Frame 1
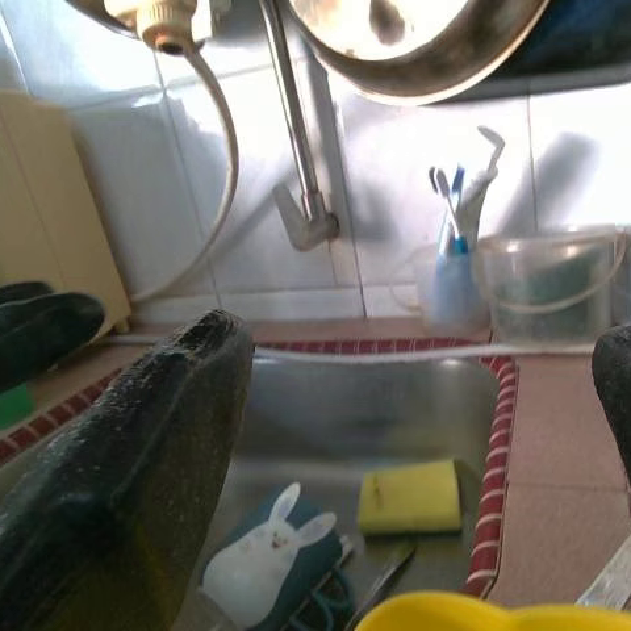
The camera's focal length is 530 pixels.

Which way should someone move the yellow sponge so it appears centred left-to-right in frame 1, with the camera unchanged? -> left
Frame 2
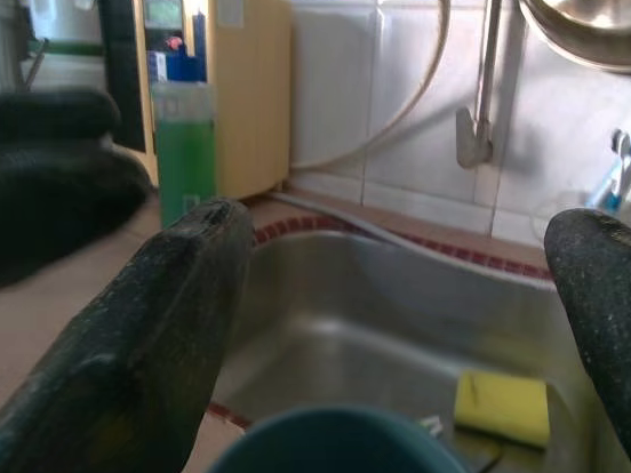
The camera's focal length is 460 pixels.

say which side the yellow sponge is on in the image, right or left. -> right
